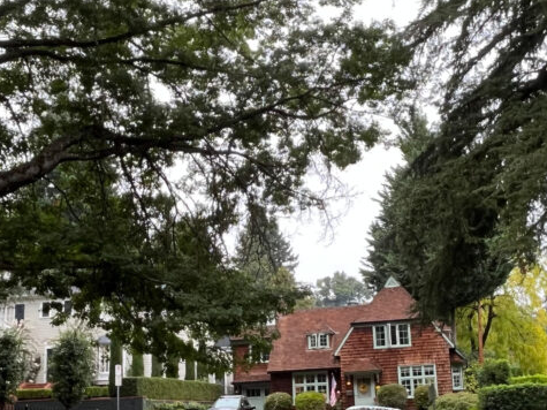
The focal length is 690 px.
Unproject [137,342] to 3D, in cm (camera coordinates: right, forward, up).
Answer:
(-285, 1487, -292)

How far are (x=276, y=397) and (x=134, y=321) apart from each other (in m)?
23.1

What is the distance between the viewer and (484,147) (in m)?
12.2

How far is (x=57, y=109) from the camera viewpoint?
17.1 metres

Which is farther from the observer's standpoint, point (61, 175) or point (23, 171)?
point (61, 175)

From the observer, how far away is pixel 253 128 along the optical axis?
50.7 feet

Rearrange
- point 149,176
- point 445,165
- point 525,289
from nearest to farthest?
point 445,165 → point 149,176 → point 525,289

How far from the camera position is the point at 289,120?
15513mm

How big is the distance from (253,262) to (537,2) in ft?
29.5

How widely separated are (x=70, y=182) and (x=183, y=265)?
4983 mm

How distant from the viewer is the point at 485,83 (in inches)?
532

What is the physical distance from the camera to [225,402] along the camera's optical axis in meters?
34.2

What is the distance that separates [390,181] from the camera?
142ft

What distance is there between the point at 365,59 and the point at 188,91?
418cm

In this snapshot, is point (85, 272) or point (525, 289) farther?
point (525, 289)

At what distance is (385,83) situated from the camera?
14.3 meters

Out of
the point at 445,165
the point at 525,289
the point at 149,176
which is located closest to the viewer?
the point at 445,165

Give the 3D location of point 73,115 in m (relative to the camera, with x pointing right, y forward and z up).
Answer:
(-4.70, 17.00, 2.09)

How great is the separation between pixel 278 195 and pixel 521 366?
2970 cm

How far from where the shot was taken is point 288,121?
51.0 ft

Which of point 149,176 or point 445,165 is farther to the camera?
point 149,176

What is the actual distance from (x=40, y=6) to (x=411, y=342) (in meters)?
28.0

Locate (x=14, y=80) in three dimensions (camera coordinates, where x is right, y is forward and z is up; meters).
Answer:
(-6.14, 17.33, 2.96)
